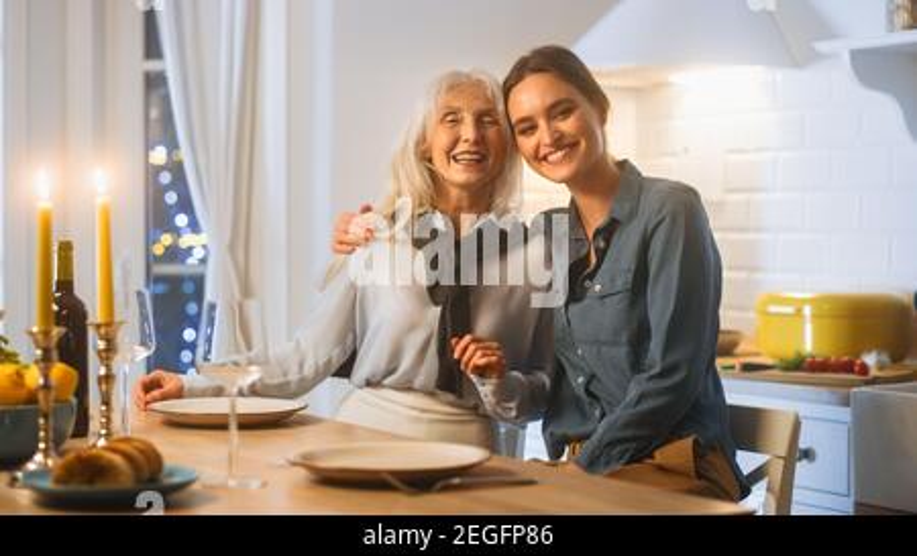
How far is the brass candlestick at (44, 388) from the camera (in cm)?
171.4
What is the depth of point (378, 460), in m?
1.792
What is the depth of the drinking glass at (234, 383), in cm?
179.8
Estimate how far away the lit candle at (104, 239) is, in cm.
188.8
